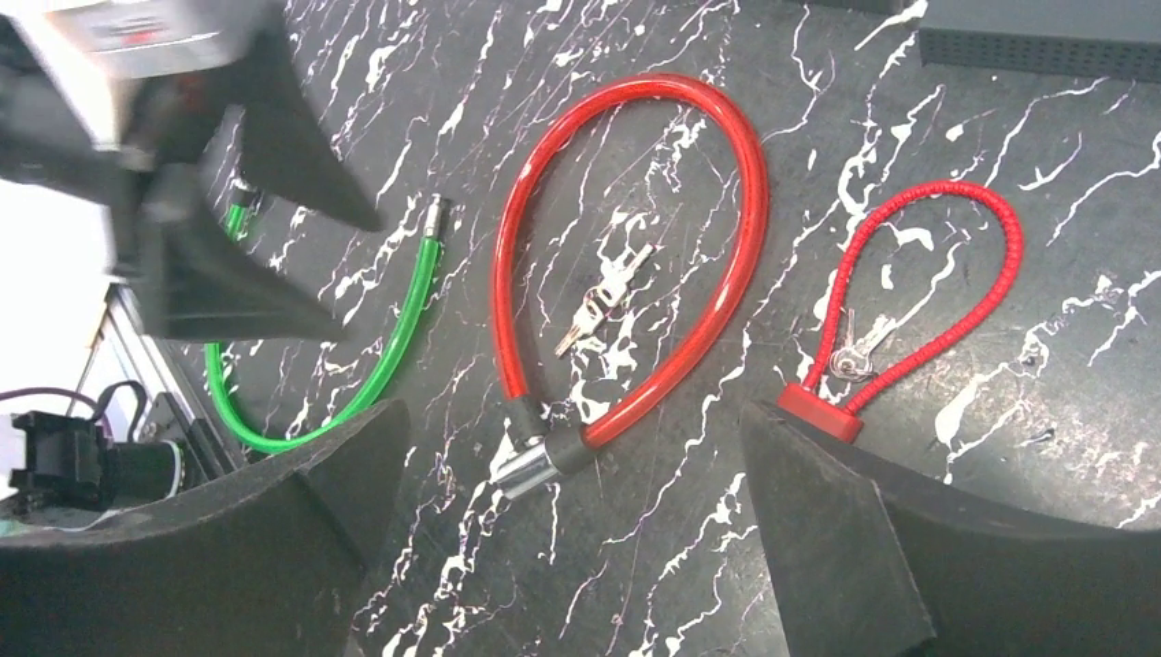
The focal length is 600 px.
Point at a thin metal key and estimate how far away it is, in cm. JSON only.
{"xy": [607, 293], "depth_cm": 34.0}
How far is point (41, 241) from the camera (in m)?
0.668
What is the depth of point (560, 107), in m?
0.383
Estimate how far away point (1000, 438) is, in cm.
23.0
